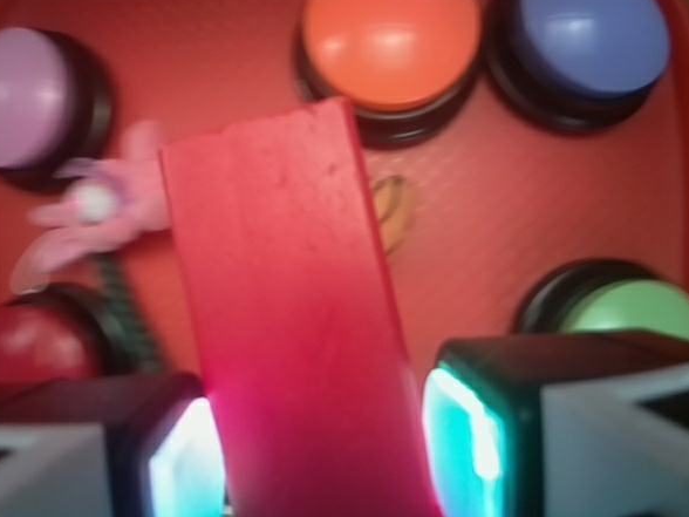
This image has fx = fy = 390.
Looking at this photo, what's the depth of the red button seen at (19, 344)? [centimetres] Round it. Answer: About 17 cm.
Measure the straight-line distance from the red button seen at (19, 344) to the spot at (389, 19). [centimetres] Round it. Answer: It's about 22 cm.
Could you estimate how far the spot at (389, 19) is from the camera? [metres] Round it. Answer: About 0.15 m.
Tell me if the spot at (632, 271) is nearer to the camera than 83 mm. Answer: no
